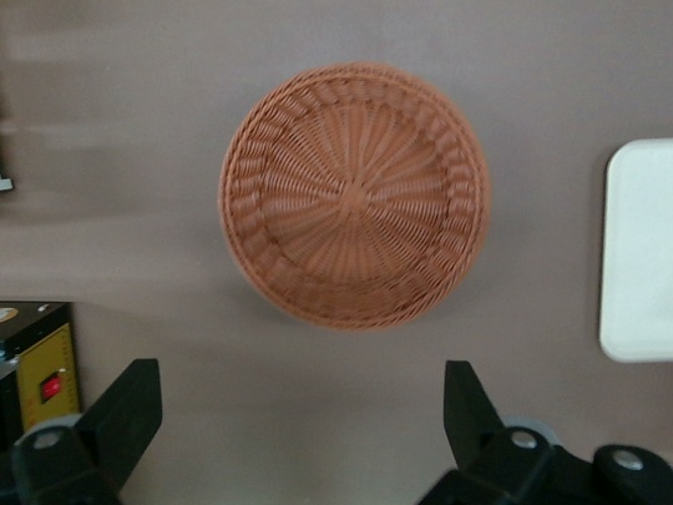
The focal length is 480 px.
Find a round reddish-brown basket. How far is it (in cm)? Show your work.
Position in the image: (354, 181)
Endpoints: (219, 195), (489, 195)
Apparent size = 489 - 219 = 270 px
Physical size: about 29.0 cm
Distance from the camera = focal length * physical size / apparent size = 480 * 29.0 / 270 = 51.6 cm
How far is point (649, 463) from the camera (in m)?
0.094
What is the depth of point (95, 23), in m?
0.556
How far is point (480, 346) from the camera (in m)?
0.602
